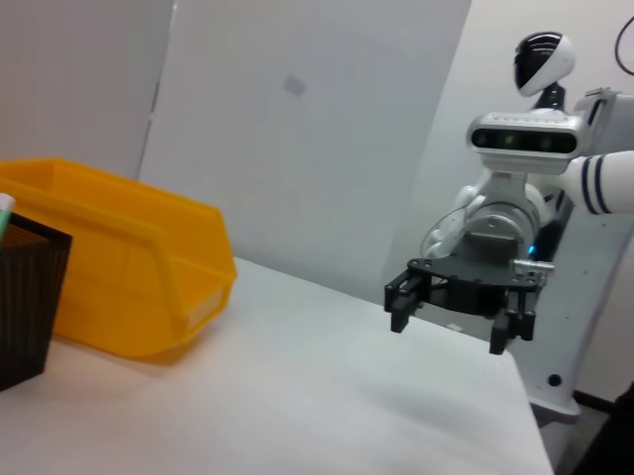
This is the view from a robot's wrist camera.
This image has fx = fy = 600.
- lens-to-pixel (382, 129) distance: 0.866 m.
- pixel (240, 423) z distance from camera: 0.465 m.
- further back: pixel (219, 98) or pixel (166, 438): Pixel (219, 98).
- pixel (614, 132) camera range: 1.866 m.
